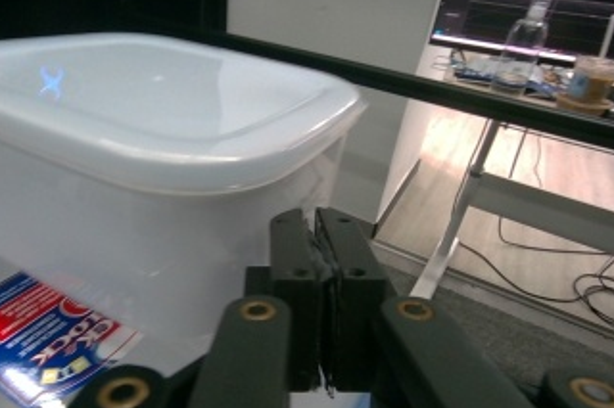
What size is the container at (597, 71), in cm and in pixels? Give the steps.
Physical size ~ 9.3 cm
Edge pixels: (589, 103), (602, 59)
Size in pixels = sqrt((602 - 589)**2 + (103 - 59)**2) = 46 px
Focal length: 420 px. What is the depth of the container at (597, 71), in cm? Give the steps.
Depth = focal length * physical size / size in pixels = 420 * 9.3 / 46 = 84.9 cm
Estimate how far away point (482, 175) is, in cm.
143.4
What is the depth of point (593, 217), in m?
1.347
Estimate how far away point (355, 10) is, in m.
1.368
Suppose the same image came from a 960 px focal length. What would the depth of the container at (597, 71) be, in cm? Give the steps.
Depth = focal length * physical size / size in pixels = 960 * 9.3 / 46 = 194.1 cm
